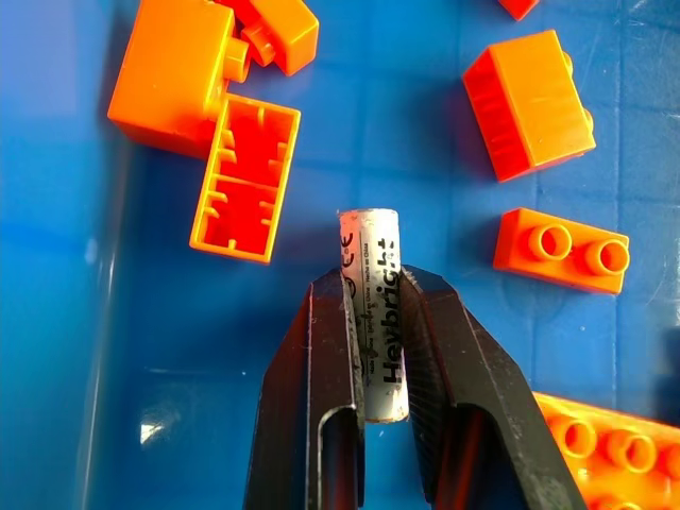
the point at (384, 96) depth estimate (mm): 124
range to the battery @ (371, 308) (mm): 93
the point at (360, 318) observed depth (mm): 93
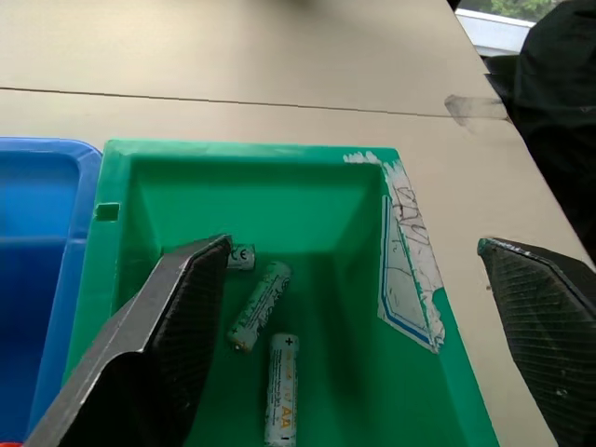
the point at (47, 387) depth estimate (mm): 113
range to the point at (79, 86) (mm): 265
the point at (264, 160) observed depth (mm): 162
